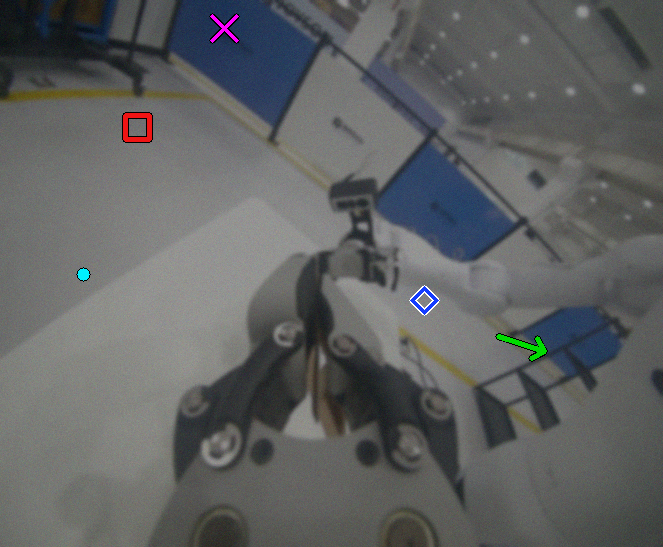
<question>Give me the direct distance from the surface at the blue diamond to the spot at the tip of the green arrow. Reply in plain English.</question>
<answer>It's about 2.08 m.</answer>
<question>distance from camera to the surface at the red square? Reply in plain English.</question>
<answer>Approximately 1.60 m.</answer>
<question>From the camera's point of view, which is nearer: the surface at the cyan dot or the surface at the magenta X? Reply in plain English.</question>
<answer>The surface at the cyan dot, by the look of it.</answer>
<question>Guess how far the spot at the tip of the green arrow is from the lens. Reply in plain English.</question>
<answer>About 3.05 m from the camera.</answer>
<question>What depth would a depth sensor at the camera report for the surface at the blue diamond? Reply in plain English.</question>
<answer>Around 2.48 m.</answer>
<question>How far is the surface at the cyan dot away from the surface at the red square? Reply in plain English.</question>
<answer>Close to 1.30 m.</answer>
